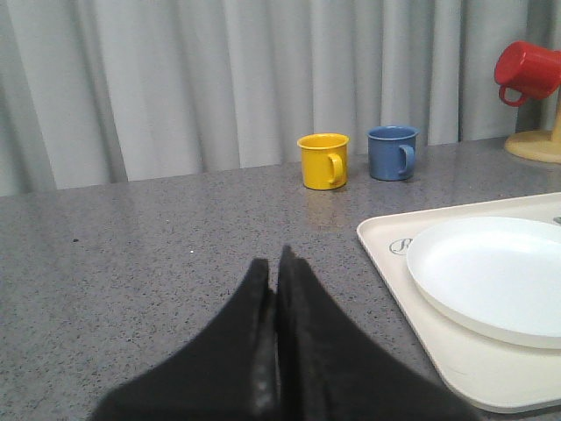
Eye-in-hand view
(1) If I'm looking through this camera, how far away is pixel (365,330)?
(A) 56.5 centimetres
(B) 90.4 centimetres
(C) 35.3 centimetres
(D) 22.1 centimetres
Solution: C
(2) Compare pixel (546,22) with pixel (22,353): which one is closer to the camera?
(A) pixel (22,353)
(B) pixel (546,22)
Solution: A
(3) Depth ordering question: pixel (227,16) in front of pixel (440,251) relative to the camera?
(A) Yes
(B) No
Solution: B
